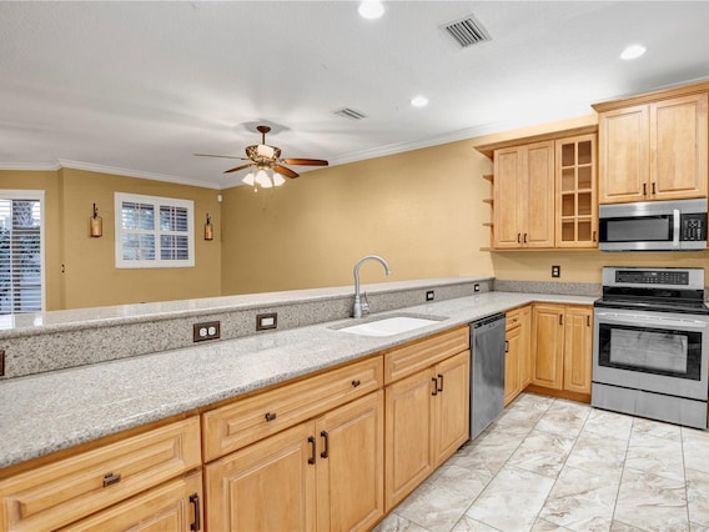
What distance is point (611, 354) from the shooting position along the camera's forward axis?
3092 mm

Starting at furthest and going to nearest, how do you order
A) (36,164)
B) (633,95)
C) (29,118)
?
(36,164) > (29,118) > (633,95)

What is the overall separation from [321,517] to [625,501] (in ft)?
5.57

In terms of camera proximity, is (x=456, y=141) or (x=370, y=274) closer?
(x=456, y=141)

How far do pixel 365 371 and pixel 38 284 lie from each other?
6.32 meters

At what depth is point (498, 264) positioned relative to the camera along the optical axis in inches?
168

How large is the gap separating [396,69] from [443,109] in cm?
97

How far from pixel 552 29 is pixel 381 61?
1158 millimetres

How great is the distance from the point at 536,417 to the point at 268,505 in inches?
100

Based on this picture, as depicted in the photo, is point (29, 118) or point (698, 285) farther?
point (29, 118)

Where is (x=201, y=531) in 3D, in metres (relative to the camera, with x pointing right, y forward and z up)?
(-0.44, 1.14, -0.77)

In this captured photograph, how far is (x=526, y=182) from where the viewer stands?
3.71 m

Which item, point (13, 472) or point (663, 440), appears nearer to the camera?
point (13, 472)

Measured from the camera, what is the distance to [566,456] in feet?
8.12

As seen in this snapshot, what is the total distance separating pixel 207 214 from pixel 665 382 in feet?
23.5

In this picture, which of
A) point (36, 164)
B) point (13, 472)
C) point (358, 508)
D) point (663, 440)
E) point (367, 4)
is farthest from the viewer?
point (36, 164)

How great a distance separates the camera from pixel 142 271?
21.5ft

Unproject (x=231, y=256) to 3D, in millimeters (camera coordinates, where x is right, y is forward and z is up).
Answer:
(-2348, 7500, 179)

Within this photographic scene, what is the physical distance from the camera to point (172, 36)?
2.58 meters

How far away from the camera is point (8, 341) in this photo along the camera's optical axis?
4.36ft

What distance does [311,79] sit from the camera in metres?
3.16

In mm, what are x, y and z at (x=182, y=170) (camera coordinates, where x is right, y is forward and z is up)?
(-2775, 6372, 1551)

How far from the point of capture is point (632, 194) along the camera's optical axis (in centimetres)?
312
